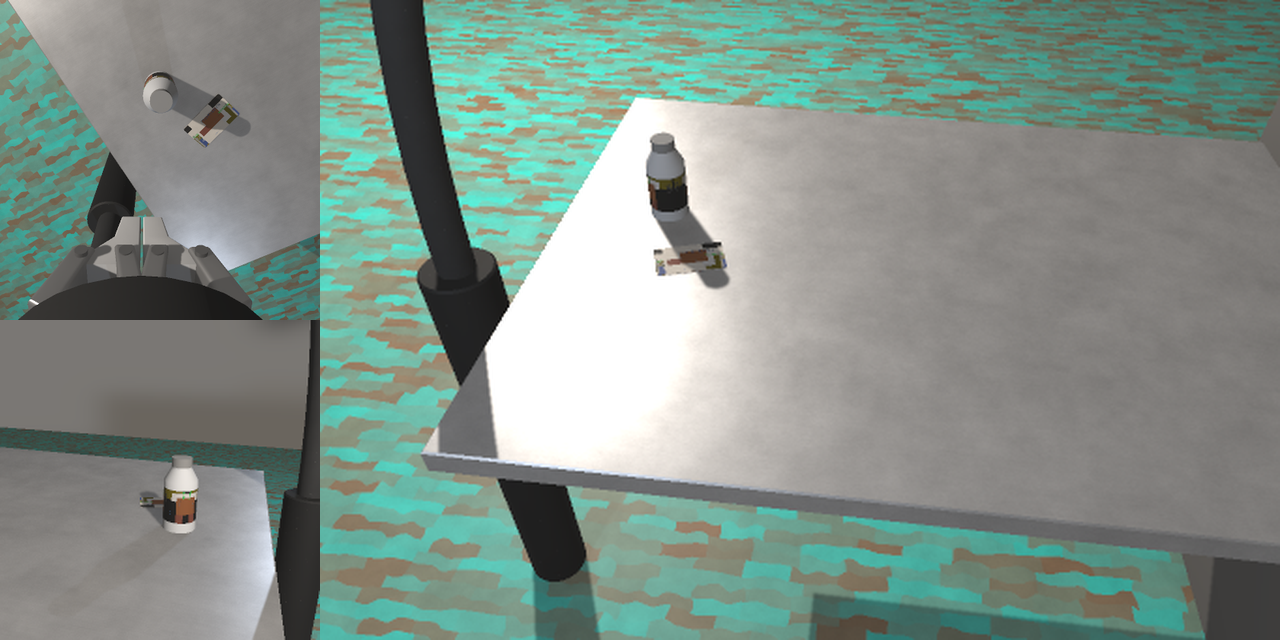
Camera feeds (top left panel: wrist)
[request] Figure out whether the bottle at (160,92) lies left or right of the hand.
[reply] right
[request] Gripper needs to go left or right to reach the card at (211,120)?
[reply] right
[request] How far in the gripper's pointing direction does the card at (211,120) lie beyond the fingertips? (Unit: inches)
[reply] 14.6 in
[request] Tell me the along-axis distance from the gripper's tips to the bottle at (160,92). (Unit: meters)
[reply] 0.265 m
